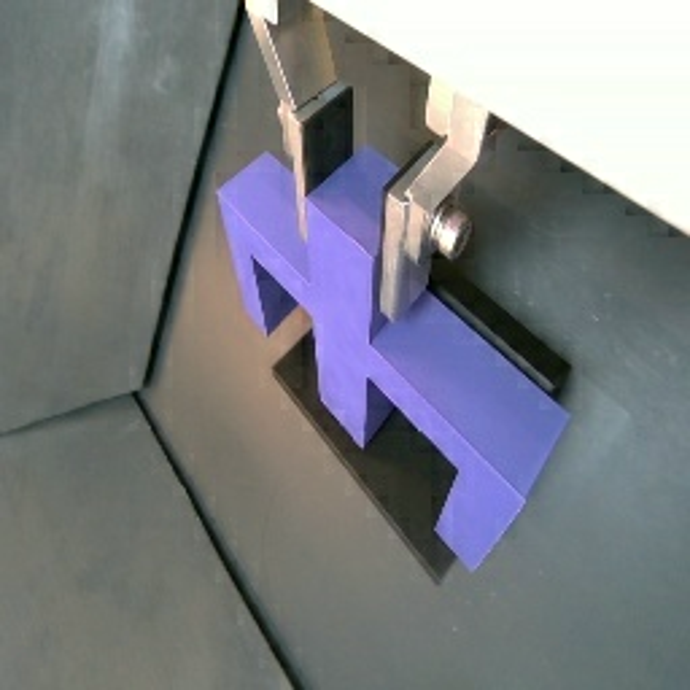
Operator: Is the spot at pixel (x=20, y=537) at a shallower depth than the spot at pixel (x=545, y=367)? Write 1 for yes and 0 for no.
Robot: 0
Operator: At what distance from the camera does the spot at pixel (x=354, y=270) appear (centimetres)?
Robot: 13.8 centimetres
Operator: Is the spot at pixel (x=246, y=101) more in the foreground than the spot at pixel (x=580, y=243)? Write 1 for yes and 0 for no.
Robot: 0
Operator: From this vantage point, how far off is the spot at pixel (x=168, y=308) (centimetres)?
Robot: 36.1 centimetres
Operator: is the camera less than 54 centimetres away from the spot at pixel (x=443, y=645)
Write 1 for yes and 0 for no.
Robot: 1
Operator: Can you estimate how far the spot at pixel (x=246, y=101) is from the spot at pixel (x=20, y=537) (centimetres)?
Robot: 32.4 centimetres
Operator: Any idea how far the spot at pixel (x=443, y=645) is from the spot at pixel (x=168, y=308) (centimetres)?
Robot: 28.3 centimetres
